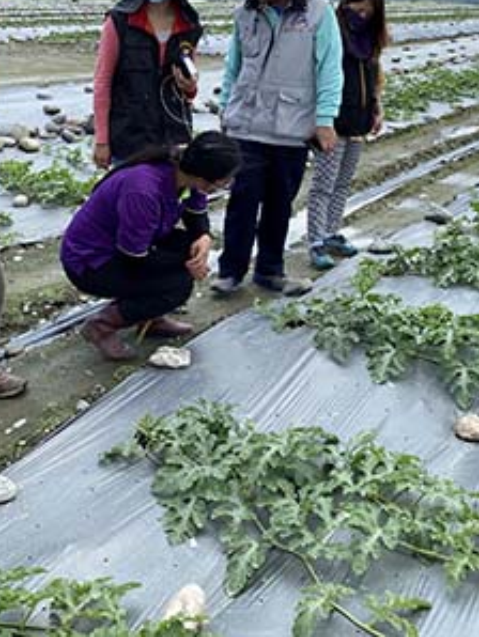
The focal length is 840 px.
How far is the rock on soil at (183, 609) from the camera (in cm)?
237.9
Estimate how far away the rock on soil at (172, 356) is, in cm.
394.5
